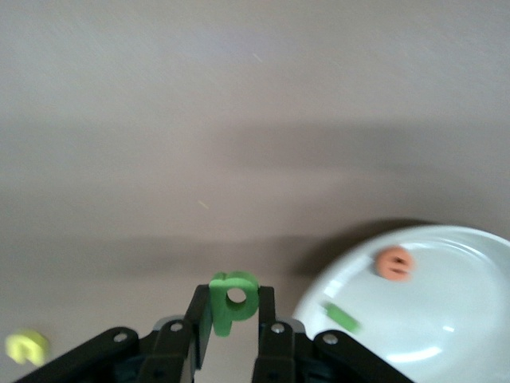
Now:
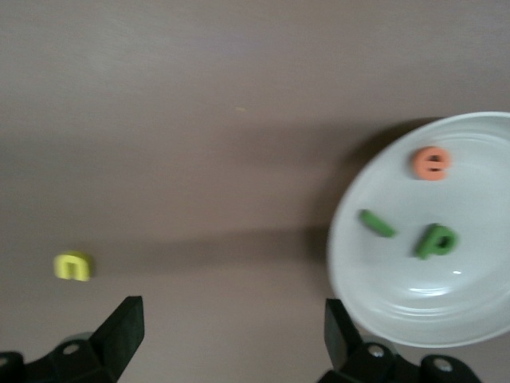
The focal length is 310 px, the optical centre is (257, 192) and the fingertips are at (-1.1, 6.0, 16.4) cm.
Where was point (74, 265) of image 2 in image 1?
[29, 350]
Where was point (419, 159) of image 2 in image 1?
[385, 259]
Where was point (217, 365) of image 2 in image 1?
out of view
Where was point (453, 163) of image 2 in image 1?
[418, 264]
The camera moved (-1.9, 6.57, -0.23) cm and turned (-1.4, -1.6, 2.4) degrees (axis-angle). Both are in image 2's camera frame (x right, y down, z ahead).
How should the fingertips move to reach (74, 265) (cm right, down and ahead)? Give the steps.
Same point in image 1: (29, 350)
Lens distortion: small
Corrected for the turn = (29, 350) rotated by (1.4, 1.6, -2.4) degrees = (51, 347)
Disparity in y = 347 - 265 = 82 px
Pixels from centre = 347 - 192 = 155 px
Depth = (focal length × move down - pixels from centre × move ahead) / disparity = (310 × 6.57 - 155 × (-0.23)) / 82 = (2036.7 - (-35.65)) / 82 = 2072.35 / 82 = 25.3 cm
Right of the camera ≈ -15.0 cm
Down from the camera ≈ 6.1 cm
Offset = (right, down, depth) - fingertips = (-15.0, 6.1, 25.3) - (-1.1, 6.0, 16.4) = (-13.9, 0.1, 8.9) cm
Would closing now pinch that exact spot? no
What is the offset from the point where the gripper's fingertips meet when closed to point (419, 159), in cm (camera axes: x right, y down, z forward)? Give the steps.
Same point in image 1: (385, 259)
Lens distortion: small
Corrected for the turn = (385, 259) rotated by (1.4, 1.6, -2.4) degrees = (397, 246)
Disparity in y = 246 - 159 = 87 px
Pixels from centre = 246 - 192 = 54 px
Depth = (focal length × move down - pixels from centre × move ahead) / disparity = (310 × 6.57 - 54 × (-0.23)) / 87 = (2036.7 - (-12.42)) / 87 = 2049.12 / 87 = 23.6 cm
Right of the camera ≈ 12.5 cm
Down from the camera ≈ -2.6 cm
Offset = (right, down, depth) - fingertips = (12.5, -2.6, 23.6) - (-1.1, 6.0, 16.4) = (13.6, -8.6, 7.2) cm
Would closing now pinch that exact spot? no
